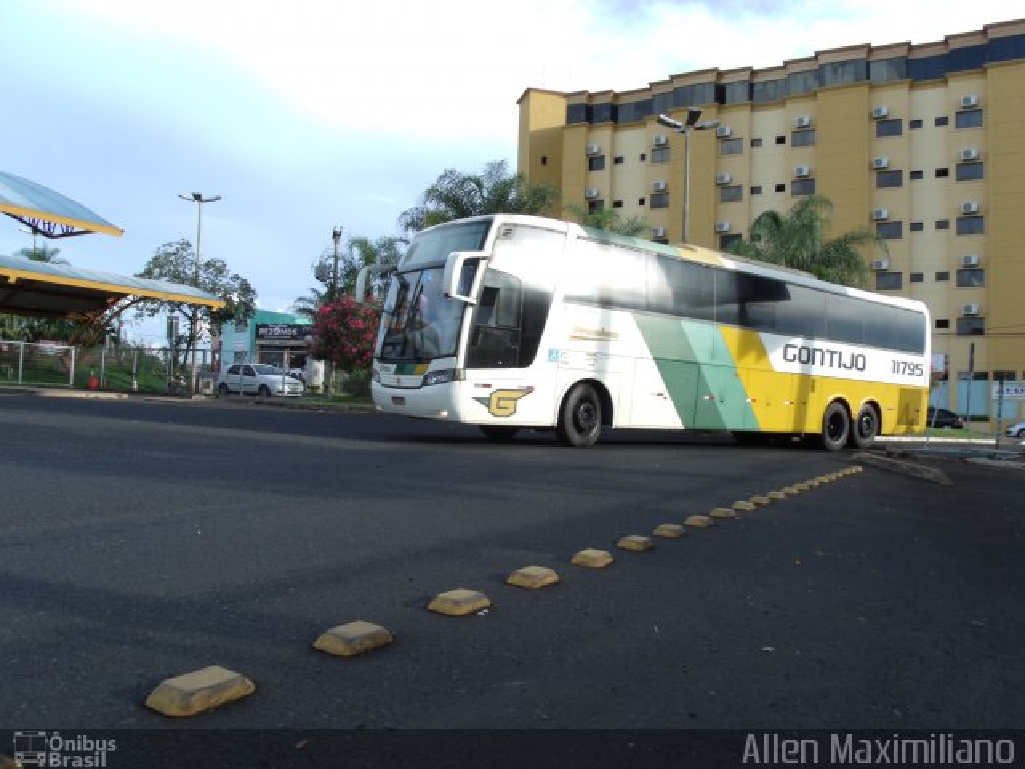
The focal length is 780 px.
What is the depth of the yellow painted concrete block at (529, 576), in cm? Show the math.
Edges: (507, 578), (560, 578)
Physical size ≈ 26.6 cm
Size in pixels = 560 - 507 = 53 px
Depth = focal length × physical size / size in pixels = 780 × 26.6 / 53 = 391.5 cm
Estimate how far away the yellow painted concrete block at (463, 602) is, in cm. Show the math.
Edges: (426, 608), (488, 598)
Physical size ≈ 27.6 cm
Size in pixels = √((488 - 426)² + (608 - 598)²) = 63 px
Depth = focal length × physical size / size in pixels = 780 × 27.6 / 63 = 341.7 cm
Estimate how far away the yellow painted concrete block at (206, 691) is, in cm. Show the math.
Edges: (146, 707), (247, 676)
Physical size ≈ 31.6 cm
Size in pixels = √((247 - 146)² + (707 - 676)²) = 106 px
Depth = focal length × physical size / size in pixels = 780 × 31.6 / 106 = 232.5 cm
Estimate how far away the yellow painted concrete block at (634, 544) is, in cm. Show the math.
Edges: (616, 543), (653, 543)
Physical size ≈ 23.2 cm
Size in pixels = 653 - 616 = 37 px
Depth = focal length × physical size / size in pixels = 780 × 23.2 / 37 = 489.1 cm
